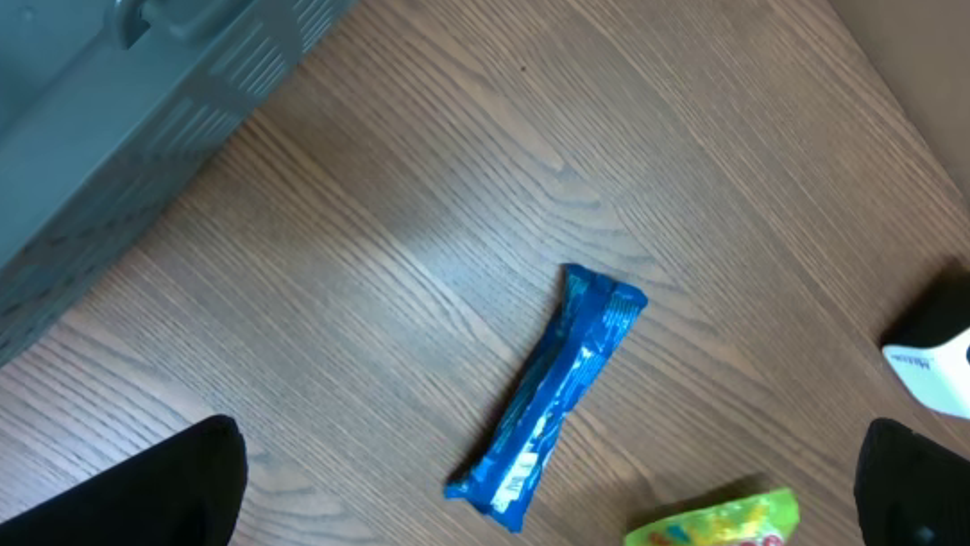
[request] in gripper frame, up/down to the grey basket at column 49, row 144 (cm)? Count down as positive.
[reply] -3.0
[request] How far is the blue wrapper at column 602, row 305 from my fingertips (cm)?
[reply] 31.7
[request] How far does the hand need to go straight ahead to be even with the grey basket (cm)?
[reply] 7.5
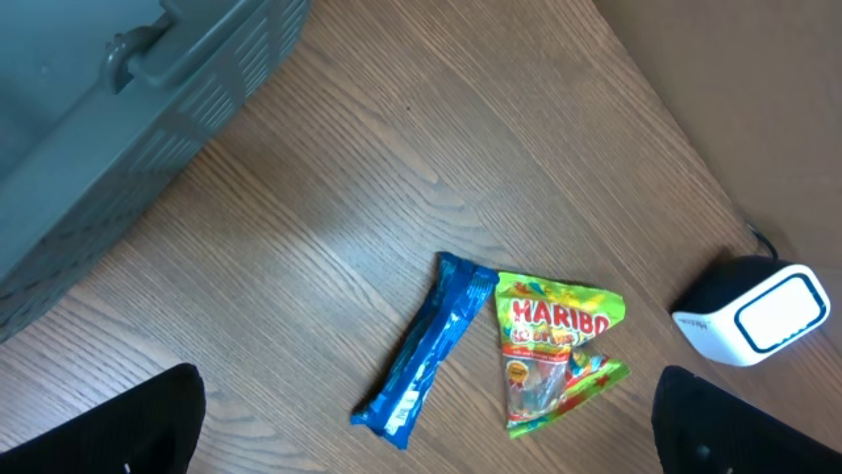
[request] in gripper frame, up/down to the grey basket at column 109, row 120 (cm)? Count down as positive.
[reply] -4.1
[request] How far is the blue wrapper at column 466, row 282 from my fingertips (cm)?
[reply] 31.7
[request] How far does the hand need to go straight ahead to be even with the grey basket (cm)?
[reply] 9.4
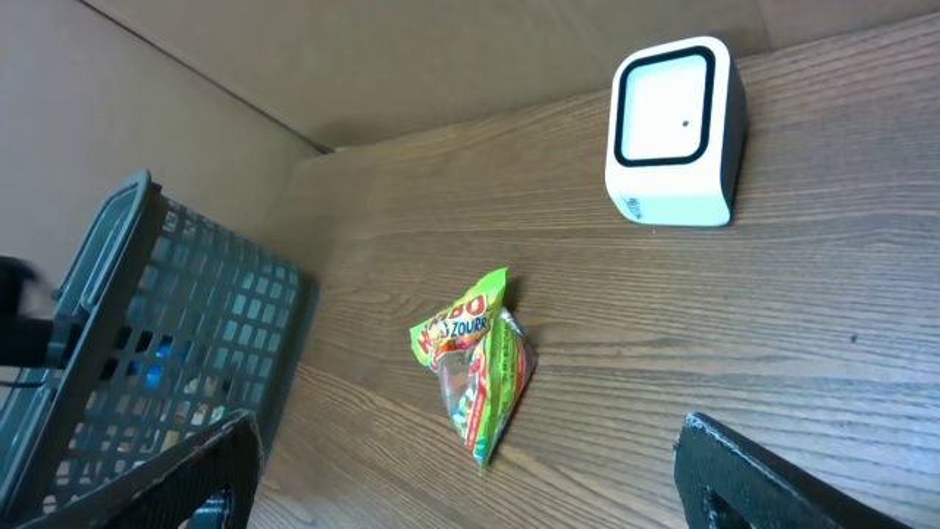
[request] How far is the Haribo bag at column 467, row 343 from my fingertips (cm)?
[reply] 34.5
